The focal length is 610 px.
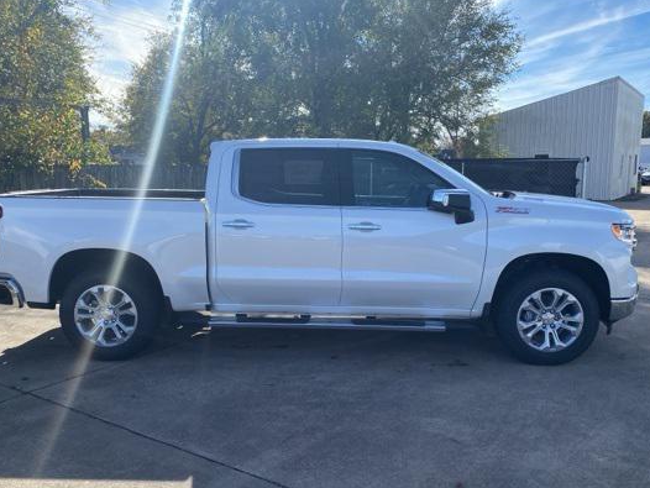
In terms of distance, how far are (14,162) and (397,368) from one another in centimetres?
899

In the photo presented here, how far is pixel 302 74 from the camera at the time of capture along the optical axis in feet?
57.2

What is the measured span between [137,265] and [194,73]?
1421 cm

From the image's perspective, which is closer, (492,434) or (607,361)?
(492,434)

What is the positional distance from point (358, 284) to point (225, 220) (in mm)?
1294

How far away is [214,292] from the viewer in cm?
543

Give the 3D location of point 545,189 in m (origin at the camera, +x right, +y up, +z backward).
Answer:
(4.18, 1.03, -11.47)

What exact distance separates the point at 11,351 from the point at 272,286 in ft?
8.92

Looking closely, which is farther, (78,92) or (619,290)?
(78,92)

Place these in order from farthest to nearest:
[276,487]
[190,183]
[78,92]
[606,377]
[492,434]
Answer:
[190,183] > [78,92] > [606,377] > [492,434] > [276,487]

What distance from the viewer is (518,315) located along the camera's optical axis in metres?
5.30

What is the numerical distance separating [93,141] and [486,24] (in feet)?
42.9

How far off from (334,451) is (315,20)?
15.1 metres

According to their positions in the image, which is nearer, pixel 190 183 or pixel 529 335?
pixel 529 335

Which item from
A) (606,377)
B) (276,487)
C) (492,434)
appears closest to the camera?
(276,487)

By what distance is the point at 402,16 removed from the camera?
18571mm

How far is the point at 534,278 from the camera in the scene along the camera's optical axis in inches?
208

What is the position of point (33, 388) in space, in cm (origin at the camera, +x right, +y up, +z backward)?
(-234, -116, -490)

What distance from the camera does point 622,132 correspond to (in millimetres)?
29365

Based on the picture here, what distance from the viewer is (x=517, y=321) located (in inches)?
209

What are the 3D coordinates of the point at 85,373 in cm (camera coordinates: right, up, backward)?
(-206, -112, -524)

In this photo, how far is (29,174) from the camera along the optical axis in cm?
1156

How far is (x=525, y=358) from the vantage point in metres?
5.36
